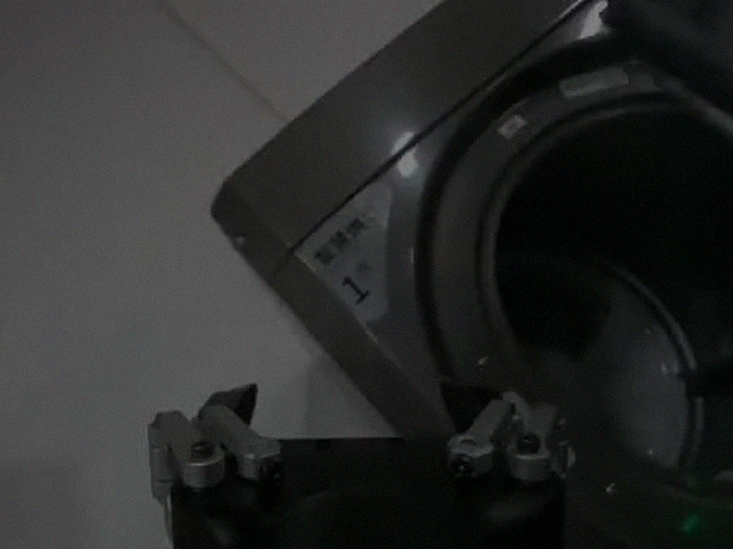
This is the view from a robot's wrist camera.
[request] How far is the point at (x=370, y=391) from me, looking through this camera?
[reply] 53.7 centimetres
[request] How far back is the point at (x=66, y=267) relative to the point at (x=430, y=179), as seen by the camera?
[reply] 86.9 centimetres
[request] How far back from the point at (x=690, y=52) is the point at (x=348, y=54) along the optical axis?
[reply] 111.8 centimetres
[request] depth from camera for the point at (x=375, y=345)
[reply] 52.2 centimetres
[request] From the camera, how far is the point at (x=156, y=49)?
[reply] 177.9 centimetres
